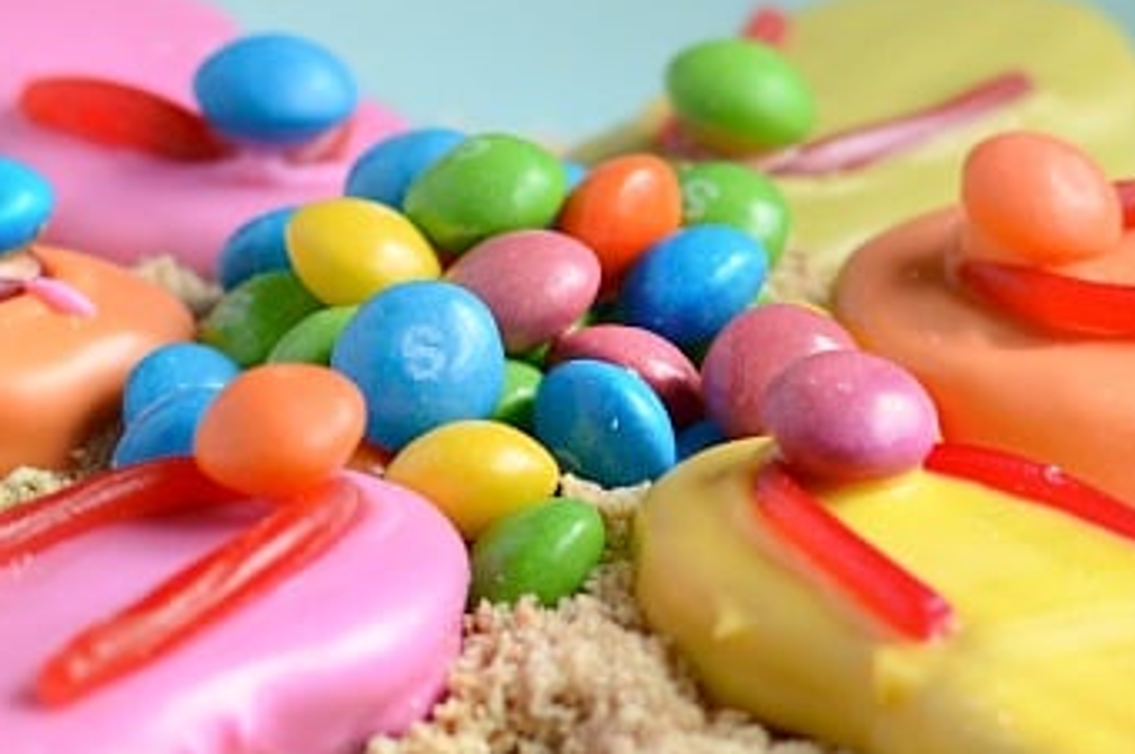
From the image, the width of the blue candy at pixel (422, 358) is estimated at 1.2 centimeters.
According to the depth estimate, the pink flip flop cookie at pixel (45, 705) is 35.3 centimeters from the camera.
